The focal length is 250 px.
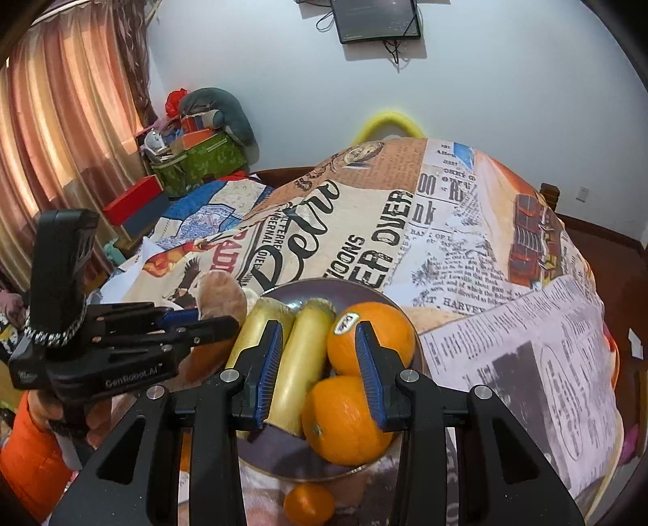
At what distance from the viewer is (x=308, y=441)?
138mm

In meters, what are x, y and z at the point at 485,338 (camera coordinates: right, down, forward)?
(0.155, 0.065, 0.185)

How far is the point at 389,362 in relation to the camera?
87 millimetres

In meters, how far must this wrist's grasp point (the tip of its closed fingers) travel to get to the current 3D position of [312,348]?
0.062

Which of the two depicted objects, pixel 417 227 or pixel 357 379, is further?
pixel 417 227

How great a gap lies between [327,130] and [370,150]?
0.958 meters

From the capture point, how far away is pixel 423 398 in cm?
6.5

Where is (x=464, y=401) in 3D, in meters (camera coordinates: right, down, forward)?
(0.049, 0.044, 0.064)

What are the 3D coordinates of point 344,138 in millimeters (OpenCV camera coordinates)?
(159, -741, 1296)

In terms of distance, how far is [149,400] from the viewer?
0.058 m

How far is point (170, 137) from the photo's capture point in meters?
1.334

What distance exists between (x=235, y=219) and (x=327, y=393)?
79.1cm

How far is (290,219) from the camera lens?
1.272 feet

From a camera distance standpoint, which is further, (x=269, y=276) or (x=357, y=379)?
(x=269, y=276)

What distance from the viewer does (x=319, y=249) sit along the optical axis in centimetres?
34.1

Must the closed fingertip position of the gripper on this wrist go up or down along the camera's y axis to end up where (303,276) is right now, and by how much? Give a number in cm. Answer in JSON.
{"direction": "up", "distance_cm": 2.7}

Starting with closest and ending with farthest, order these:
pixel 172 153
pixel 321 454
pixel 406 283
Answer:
1. pixel 321 454
2. pixel 406 283
3. pixel 172 153

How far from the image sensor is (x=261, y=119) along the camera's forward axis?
1373 millimetres

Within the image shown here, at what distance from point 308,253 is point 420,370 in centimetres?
21.8

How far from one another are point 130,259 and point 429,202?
3.152 ft

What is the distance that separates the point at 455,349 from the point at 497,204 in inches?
12.10

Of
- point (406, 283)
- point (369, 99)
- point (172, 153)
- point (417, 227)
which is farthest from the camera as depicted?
point (172, 153)

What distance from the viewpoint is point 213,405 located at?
62 mm

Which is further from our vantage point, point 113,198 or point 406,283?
point 113,198

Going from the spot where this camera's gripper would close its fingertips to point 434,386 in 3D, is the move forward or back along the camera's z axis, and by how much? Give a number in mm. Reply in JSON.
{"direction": "back", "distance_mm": 59}

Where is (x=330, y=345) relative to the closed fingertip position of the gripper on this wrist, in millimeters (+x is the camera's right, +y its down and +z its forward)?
(9, 20, 49)

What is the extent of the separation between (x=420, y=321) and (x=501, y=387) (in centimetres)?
10.2
